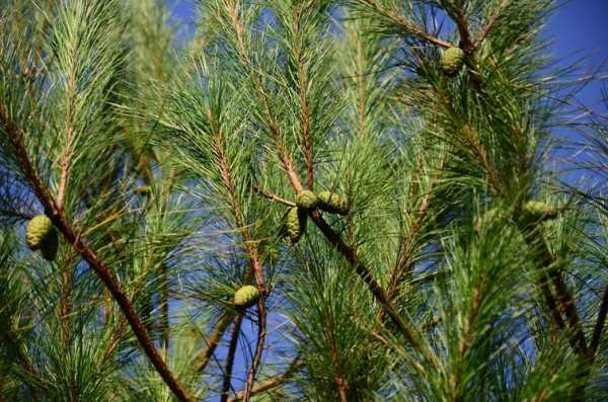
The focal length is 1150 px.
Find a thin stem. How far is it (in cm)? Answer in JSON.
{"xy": [372, 286], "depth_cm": 195.7}
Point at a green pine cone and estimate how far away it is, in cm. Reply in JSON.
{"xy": [538, 212], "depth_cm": 169.8}
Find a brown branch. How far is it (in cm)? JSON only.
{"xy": [251, 260], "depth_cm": 212.8}
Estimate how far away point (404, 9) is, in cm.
207.6
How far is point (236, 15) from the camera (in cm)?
229.5
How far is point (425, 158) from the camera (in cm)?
223.9
